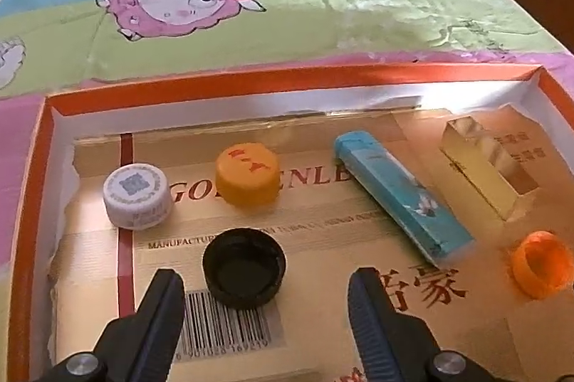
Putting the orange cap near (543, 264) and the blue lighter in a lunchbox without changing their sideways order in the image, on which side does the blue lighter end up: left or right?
Left
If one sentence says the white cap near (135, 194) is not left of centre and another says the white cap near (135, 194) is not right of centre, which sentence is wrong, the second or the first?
The first
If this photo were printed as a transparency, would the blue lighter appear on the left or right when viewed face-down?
Left
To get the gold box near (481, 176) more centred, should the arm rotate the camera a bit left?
No
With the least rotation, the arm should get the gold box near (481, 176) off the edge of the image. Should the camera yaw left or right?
Left
